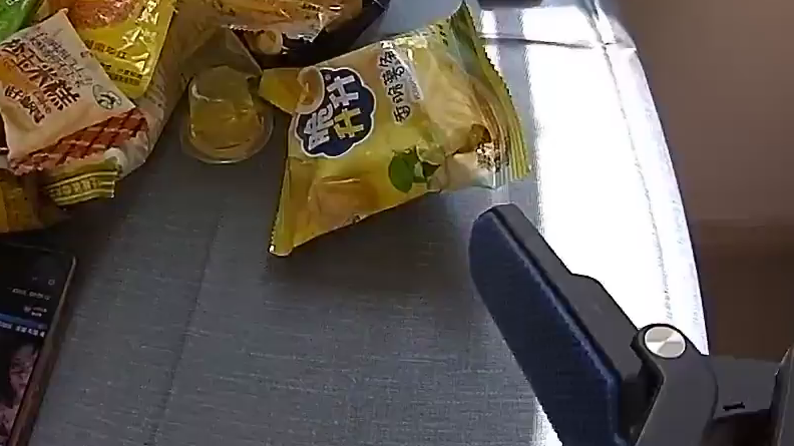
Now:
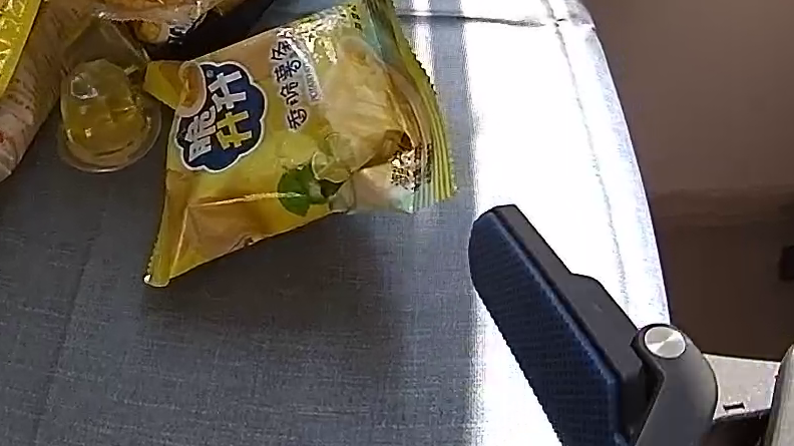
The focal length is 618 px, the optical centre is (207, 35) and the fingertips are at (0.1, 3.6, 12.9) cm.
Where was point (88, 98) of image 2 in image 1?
[209, 100]
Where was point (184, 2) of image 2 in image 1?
[308, 17]
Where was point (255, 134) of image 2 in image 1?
[366, 126]
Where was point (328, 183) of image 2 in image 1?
[428, 166]
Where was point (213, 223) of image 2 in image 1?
[332, 199]
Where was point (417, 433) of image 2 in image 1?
[497, 377]
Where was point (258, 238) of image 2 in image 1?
[367, 213]
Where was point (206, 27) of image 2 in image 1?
[320, 39]
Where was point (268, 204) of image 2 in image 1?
[379, 183]
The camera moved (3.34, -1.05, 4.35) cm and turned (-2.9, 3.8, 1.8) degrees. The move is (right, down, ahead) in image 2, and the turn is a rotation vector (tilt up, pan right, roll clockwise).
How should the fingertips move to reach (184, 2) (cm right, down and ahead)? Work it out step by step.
Same point in image 1: (308, 17)
Lens distortion: small
Corrected for the turn = (308, 17) rotated by (2.9, -3.8, -1.8) degrees = (265, -17)
Disparity in x = 265 - 184 = 81 px
Pixels from centre = 265 - 207 = 58 px
Depth = (focal length * move right - pixels from centre * move ahead) / disparity = (618 * 3.34 - 58 * 4.35) / 81 = (2064.12 - 252.3) / 81 = 1811.82 / 81 = 22.4 cm
Right of the camera = (x - centre x) * depth / focal length = (184 - 207) * 22.4 / 618 = -0.8 cm
Down from the camera = (y - centre y) * depth / focal length = (2 - 35) * 22.4 / 618 = -1.2 cm
From the fingertips = (right, down, depth) - fingertips = (-0.8, -1.2, 22.4) - (0.1, 3.6, 12.9) = (-0.9, -4.8, 9.5) cm
Is that point where the fingertips would close? no
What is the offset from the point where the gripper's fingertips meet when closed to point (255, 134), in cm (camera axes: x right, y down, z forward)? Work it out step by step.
Same point in image 1: (366, 126)
Lens distortion: too large to triangulate
Depth by eye: about 20.6 cm
Right of the camera = (x - centre x) * depth / focal length = (255 - 207) * 20.6 / 618 = 1.6 cm
Down from the camera = (y - centre y) * depth / focal length = (134 - 35) * 20.6 / 618 = 3.3 cm
From the fingertips = (right, down, depth) - fingertips = (1.6, 3.3, 20.6) - (0.1, 3.6, 12.9) = (1.5, -0.3, 7.7) cm
Is that point where the fingertips would close? no
